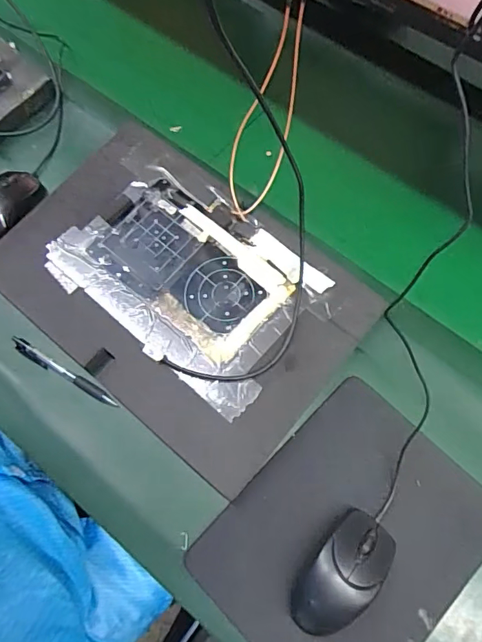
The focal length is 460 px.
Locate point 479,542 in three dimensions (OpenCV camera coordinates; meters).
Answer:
(0.227, 0.211, 0.435)

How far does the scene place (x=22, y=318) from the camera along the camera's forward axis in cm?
50.1

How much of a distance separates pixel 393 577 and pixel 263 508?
0.135 m

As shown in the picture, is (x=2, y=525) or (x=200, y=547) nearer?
(x=2, y=525)

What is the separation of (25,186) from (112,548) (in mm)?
460

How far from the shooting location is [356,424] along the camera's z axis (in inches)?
18.48

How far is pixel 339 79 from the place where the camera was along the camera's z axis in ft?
2.233

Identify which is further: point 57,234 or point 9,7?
point 9,7

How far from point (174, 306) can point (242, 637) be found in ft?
1.053

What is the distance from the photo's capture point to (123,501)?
45.7 centimetres

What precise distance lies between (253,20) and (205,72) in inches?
4.65

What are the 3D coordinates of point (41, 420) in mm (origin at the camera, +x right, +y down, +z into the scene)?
(-210, 105, 481)

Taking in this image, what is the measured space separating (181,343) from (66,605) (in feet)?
0.793

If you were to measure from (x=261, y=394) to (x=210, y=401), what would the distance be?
0.052 m

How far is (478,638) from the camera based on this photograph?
1.369 ft

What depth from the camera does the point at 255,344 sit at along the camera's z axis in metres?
0.475

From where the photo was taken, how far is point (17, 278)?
19.96 inches

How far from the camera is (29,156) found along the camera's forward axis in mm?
578

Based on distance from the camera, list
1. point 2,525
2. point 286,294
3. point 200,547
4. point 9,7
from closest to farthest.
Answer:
point 2,525 → point 200,547 → point 286,294 → point 9,7

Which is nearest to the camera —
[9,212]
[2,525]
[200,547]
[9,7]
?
[2,525]

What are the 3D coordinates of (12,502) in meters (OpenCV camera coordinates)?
(-0.193, 0.153, 0.386)

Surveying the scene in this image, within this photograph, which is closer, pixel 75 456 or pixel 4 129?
pixel 75 456

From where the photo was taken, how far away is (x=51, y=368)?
0.493 meters
